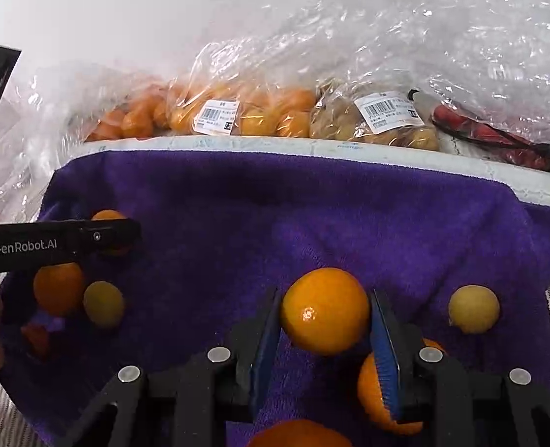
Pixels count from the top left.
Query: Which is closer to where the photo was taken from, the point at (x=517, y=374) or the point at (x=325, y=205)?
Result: the point at (x=517, y=374)
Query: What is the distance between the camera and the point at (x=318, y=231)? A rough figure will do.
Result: ~18 cm
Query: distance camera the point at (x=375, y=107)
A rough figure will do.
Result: ~22 cm
